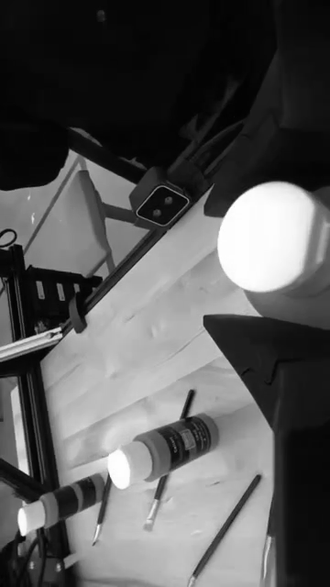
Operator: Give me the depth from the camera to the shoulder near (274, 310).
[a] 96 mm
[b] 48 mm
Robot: a
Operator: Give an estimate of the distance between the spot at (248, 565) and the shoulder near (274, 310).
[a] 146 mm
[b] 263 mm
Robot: b
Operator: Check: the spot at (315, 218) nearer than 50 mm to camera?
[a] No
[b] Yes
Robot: a
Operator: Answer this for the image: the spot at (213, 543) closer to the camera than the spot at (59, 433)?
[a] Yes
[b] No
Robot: a
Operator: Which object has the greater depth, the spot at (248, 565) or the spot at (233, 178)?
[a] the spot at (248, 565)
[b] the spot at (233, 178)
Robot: a
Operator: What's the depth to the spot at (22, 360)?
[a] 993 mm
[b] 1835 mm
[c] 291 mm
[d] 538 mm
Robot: d
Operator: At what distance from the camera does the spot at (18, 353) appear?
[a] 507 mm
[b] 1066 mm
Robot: a
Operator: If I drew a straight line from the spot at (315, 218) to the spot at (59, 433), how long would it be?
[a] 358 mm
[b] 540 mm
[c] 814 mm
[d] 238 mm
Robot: b
